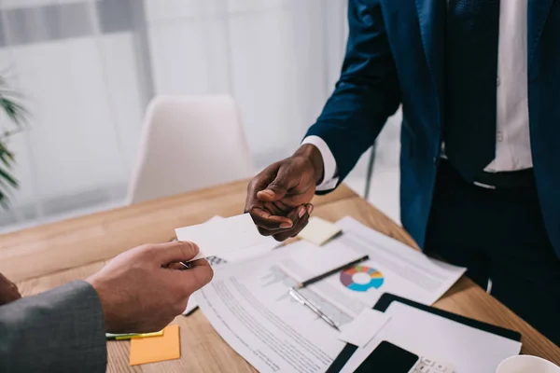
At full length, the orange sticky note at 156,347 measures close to 6.5 cm.
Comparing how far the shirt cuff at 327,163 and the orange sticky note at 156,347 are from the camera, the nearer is the orange sticky note.
